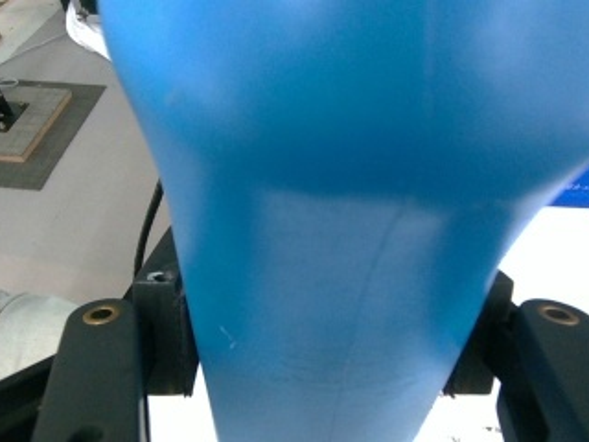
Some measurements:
**Checking: how far is pixel (x=556, y=330) from my camera right now?**
Around 6.9 cm.

**I want to know how far pixel (x=249, y=172) is from the camera.**
Around 4.1 cm.

**is pixel (x=240, y=118) further away than 2 cm from cam
(Y/N)**
Y.

**I need to know which is nearer the camera, pixel (x=113, y=212) or pixel (x=89, y=107).**
Pixel (x=113, y=212).

**How much distance separates the camera from pixel (x=41, y=52)?**
Around 173.6 cm.

